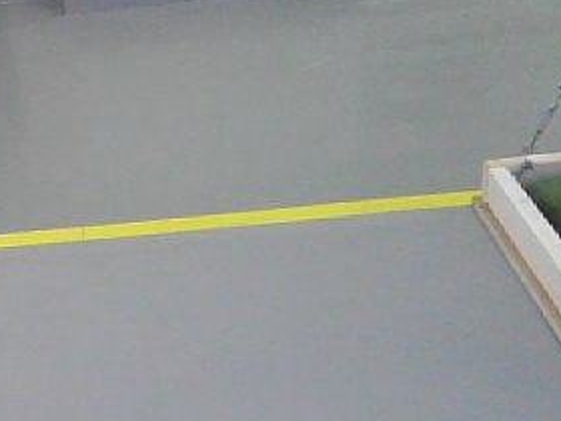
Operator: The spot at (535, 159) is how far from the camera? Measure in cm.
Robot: 193.6 cm
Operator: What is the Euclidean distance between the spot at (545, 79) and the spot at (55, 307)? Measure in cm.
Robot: 135.7 cm
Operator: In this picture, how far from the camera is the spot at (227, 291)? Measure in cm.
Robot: 175.1 cm
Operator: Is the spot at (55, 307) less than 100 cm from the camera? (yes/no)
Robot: no
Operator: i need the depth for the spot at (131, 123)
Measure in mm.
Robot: 2403 mm
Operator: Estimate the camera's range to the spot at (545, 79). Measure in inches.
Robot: 98.4 in
